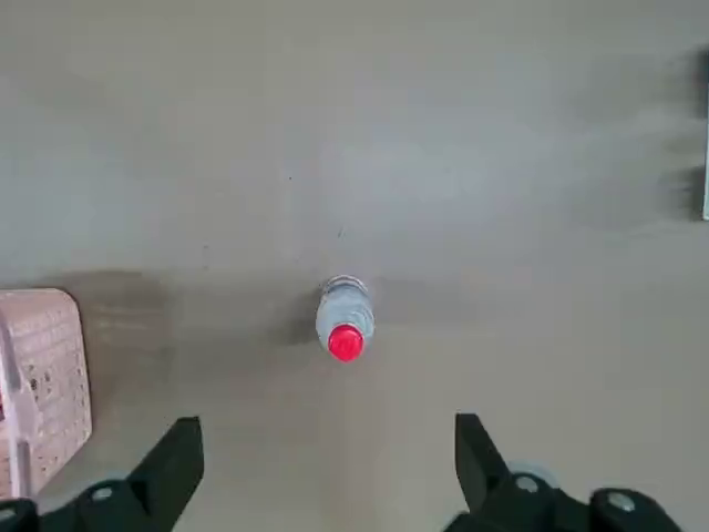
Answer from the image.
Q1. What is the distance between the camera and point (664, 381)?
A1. 61.3 centimeters

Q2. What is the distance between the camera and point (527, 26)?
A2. 55.2 centimeters

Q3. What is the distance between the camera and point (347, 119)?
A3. 56.7 centimeters

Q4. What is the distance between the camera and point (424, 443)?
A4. 62.4 centimeters

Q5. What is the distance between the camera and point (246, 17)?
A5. 55.0 centimeters

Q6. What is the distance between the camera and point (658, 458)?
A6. 62.8 centimeters

